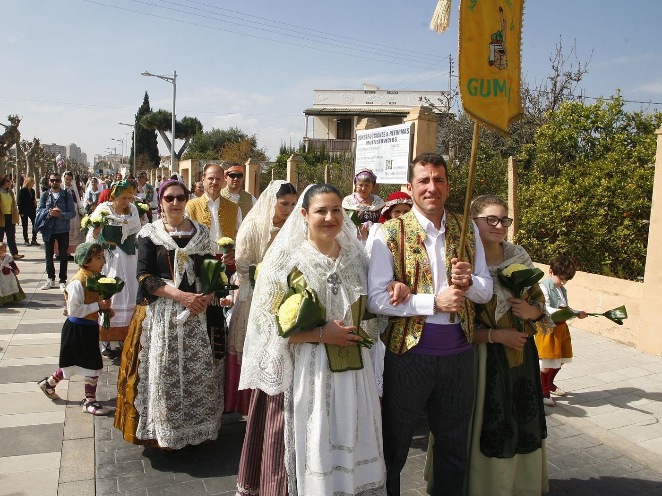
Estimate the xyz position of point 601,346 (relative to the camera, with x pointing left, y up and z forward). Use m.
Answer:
(-3.39, -1.24, 6.96)

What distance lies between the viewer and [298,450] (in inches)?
100

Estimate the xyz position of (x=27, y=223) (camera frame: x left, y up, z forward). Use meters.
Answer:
(9.68, 0.76, 15.95)

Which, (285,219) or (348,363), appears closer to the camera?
(348,363)

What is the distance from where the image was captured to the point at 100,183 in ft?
51.4

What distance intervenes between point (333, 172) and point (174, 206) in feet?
36.3

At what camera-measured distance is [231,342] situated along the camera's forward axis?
403cm

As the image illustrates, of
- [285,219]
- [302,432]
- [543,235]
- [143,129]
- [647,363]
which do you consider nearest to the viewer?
[302,432]

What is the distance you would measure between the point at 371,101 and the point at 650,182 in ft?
123

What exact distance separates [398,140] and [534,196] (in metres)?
2.61

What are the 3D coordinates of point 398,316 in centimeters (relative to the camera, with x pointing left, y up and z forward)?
(-34, -35, 273)

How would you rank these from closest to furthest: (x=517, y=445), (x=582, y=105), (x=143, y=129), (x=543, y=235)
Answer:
(x=517, y=445)
(x=543, y=235)
(x=582, y=105)
(x=143, y=129)

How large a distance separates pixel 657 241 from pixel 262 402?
572cm

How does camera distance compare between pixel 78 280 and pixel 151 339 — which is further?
pixel 78 280

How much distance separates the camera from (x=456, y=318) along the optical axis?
9.15 ft

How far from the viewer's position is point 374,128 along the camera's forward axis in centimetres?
875

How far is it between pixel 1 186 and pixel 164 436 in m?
10.4

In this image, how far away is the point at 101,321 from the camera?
4.70 metres

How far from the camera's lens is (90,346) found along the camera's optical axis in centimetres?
433

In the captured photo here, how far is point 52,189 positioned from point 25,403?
281 inches

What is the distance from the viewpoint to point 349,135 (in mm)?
41675

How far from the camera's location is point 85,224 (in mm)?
5333
